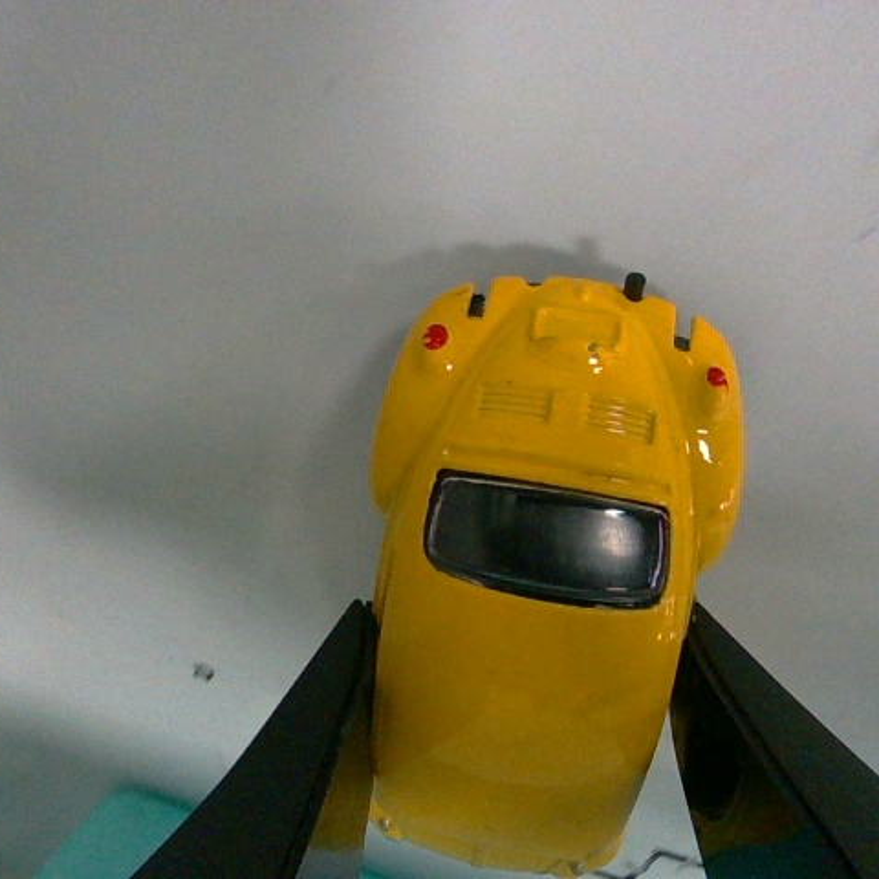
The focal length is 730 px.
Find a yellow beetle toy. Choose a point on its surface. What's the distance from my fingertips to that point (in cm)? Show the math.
Where the fingertips would meet: at (504, 604), depth ≈ 10.2 cm
Yellow beetle toy: at (561, 422), depth ≈ 7.8 cm
Ahead = object depth - fingertip depth = 7.8 - 10.2 = -2.4 cm
Right of the fingertips ≈ 0.4 cm
Down from the fingertips ≈ -2.4 cm
Total distance = √(ahead² + right² + down²) = √((-2.4)² + 0.4² + (-2.4)²) = 3.4 cm
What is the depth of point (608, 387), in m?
0.079
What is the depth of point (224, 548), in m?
0.135
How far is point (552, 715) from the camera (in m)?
0.077
